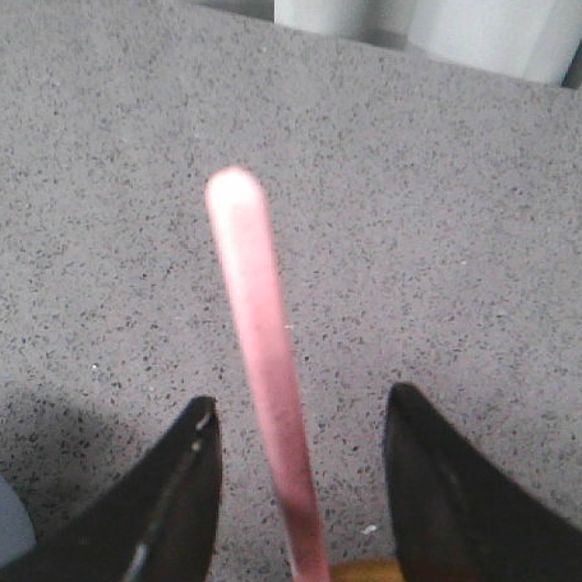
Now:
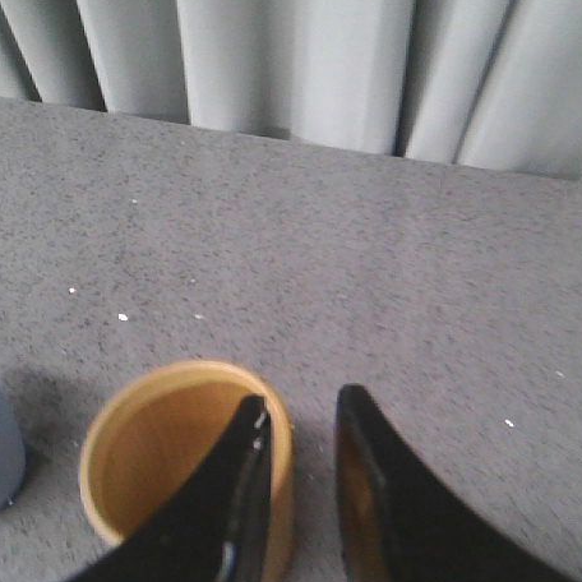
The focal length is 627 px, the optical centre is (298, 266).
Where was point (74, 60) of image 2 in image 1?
out of view
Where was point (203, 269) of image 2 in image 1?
[294, 251]
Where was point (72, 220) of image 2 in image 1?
[109, 158]
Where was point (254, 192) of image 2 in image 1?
[367, 133]
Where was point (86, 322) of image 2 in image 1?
[127, 322]
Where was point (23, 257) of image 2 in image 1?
[41, 211]
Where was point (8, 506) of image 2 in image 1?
out of view
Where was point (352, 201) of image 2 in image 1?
[512, 156]
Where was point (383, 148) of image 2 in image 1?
[554, 75]
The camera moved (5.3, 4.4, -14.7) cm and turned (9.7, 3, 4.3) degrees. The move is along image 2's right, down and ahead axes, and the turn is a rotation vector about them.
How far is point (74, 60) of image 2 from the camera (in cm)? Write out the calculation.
Same point in image 1: out of view, so can't triangulate
Depth by eye ≈ 57.6 cm
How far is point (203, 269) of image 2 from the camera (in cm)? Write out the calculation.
Same point in image 1: (294, 251)
Lens distortion: small
Without the rotation = (294, 251) rotated by (-9.7, -3, -4.3) degrees = (264, 359)
Parallax in y = 359 − 269 = 90 px
Pixels from centre = 359 − 266 = 93 px
Depth = (focal length × move down − pixels from centre × move ahead) ÷ parallax = (627 × 4.4 − 93 × (-14.7)) ÷ 90 = (2758.8 − (-1367.1)) ÷ 90 = 4125.9 ÷ 90 = 45.8 cm
